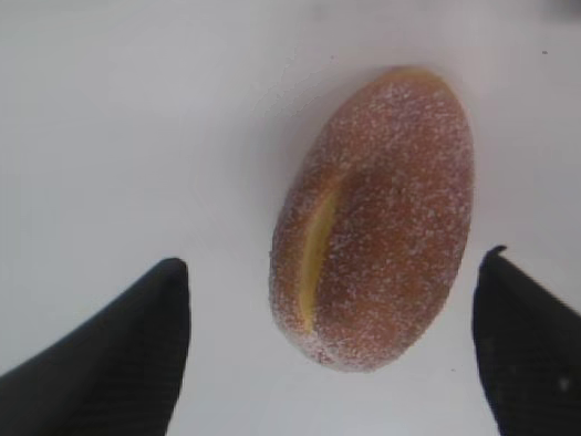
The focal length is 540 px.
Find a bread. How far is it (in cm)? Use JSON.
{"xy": [371, 234], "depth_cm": 16.1}
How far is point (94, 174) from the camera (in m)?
0.233
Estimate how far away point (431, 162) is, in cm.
16.2
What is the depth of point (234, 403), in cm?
26.3
